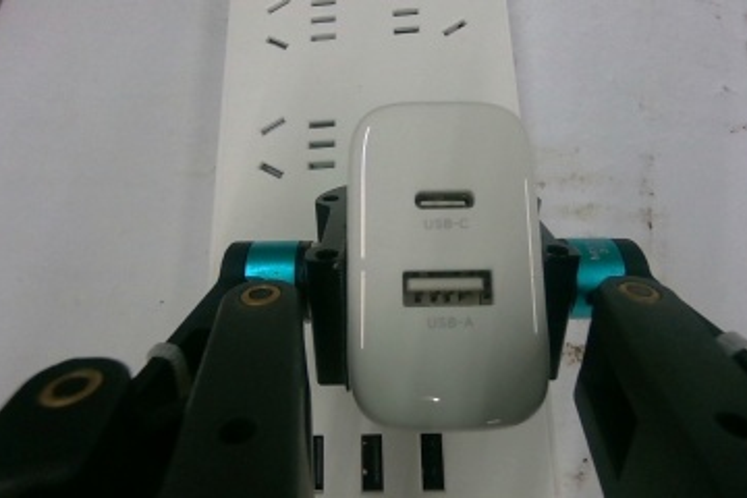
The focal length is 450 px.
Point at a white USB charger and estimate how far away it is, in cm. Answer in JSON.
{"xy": [443, 268], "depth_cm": 7.9}
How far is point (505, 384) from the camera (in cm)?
7.7
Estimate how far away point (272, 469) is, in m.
0.045
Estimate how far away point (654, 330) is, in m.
0.066
